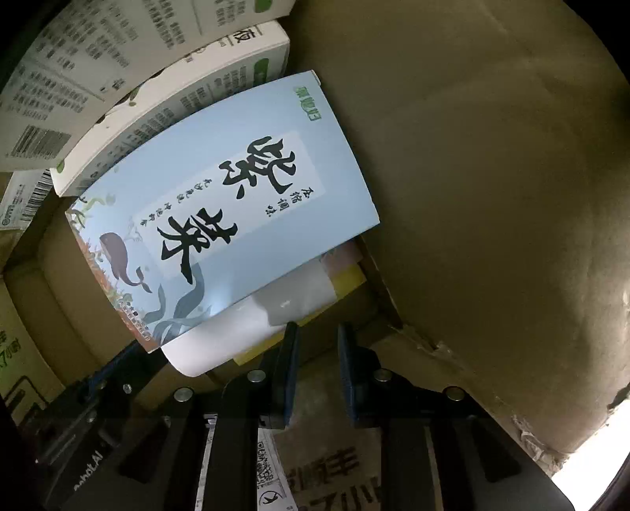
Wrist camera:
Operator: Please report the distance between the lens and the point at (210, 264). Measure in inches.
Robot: Approx. 3.9 inches.
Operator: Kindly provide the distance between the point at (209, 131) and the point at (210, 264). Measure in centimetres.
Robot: Approx. 5.9 centimetres.
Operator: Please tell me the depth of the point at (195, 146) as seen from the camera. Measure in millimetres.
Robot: Approx. 84 millimetres.
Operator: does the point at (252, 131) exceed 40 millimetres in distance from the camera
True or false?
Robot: True.
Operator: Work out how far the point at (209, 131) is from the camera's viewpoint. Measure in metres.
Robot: Approx. 0.084 metres.
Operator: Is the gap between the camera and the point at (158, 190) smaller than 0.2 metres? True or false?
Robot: True.
